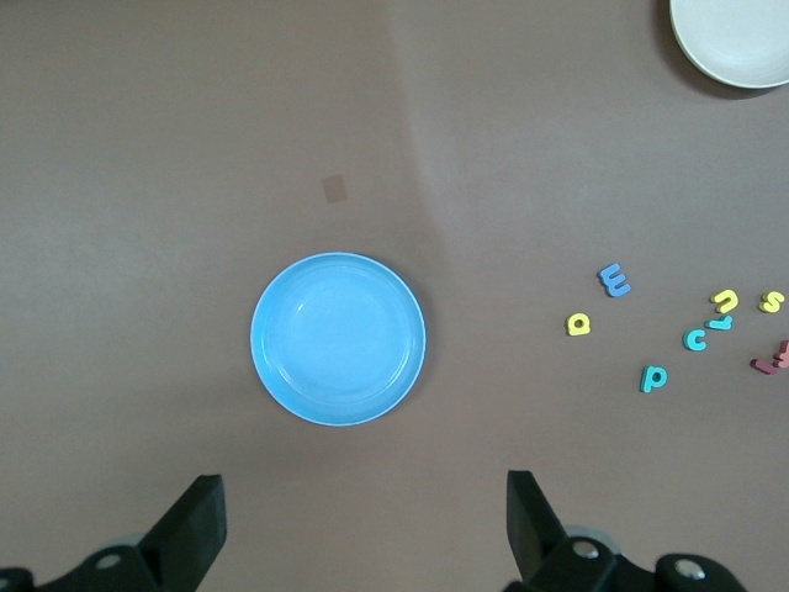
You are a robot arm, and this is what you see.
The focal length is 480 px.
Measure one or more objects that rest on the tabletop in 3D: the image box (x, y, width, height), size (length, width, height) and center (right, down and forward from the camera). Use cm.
1. blue plate: [250, 253, 177, 174], [19.4, 19.2, 2.1], [-6.4, 5.0, 55.3] cm

